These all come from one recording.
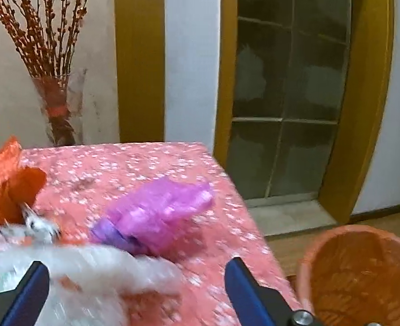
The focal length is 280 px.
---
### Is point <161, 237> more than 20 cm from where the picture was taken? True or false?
true

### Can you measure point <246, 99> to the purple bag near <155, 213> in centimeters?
122.3 cm

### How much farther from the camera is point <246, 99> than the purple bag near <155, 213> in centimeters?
113.0 cm

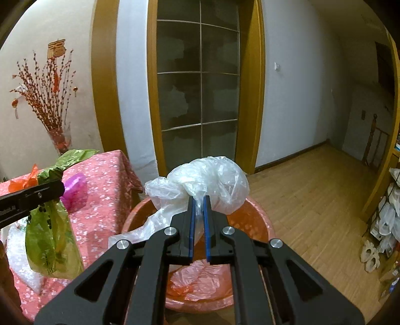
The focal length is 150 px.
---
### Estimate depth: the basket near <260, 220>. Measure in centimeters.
27.0 cm

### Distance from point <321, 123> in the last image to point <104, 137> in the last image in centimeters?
331.5 cm

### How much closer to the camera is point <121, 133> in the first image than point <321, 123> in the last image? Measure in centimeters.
123.8 cm

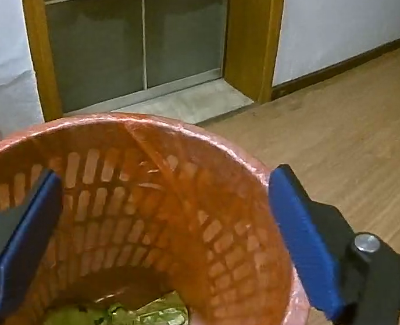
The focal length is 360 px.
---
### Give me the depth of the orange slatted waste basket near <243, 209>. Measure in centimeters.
30.1 cm

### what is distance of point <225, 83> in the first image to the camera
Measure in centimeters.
98.9 cm

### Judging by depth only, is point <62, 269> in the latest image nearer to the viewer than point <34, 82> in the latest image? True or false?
true

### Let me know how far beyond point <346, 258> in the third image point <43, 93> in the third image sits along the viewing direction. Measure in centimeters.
95.7 cm

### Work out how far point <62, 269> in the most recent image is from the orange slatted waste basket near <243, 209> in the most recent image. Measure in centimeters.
23.3 cm

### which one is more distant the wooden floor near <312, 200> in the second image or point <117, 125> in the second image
the wooden floor near <312, 200> in the second image

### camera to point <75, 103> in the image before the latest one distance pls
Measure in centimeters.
67.3 cm

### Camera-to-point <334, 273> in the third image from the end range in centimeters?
38.4 cm

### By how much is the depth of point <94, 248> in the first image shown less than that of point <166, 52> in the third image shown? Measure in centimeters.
141.8 cm

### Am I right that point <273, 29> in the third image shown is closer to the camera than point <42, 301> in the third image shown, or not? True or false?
false

